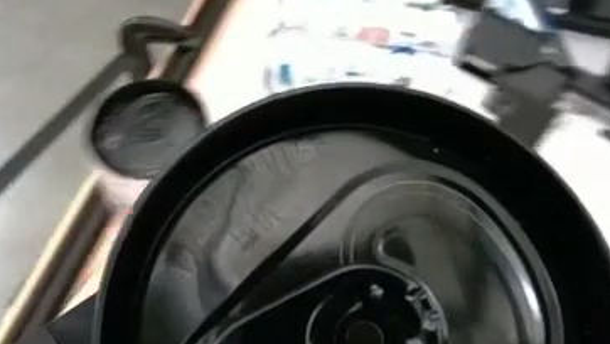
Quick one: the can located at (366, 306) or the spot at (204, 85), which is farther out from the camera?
spot at (204, 85)
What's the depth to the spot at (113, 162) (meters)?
0.224
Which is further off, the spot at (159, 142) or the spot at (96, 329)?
spot at (159, 142)
